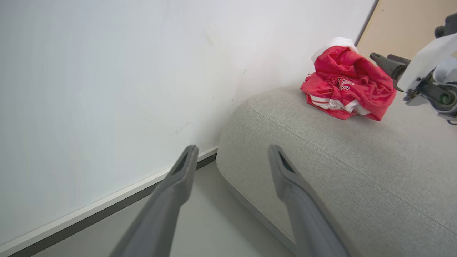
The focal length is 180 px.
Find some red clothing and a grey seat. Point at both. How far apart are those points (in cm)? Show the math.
Red clothing: pixel (348, 84), depth ≈ 36.4 cm
Grey seat: pixel (339, 160), depth ≈ 30.6 cm
Difference across the image ≈ 16.4 cm
Depth difference = 36.4 − 30.6 = 5.8 cm
Total distance = √(difference across the image² + depth difference²) = √(16.4² + 5.8²) = 17.4 cm
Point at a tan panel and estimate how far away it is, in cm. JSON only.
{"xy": [403, 28], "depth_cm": 88.6}
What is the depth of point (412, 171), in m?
0.28
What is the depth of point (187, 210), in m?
0.53
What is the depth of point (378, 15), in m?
0.94
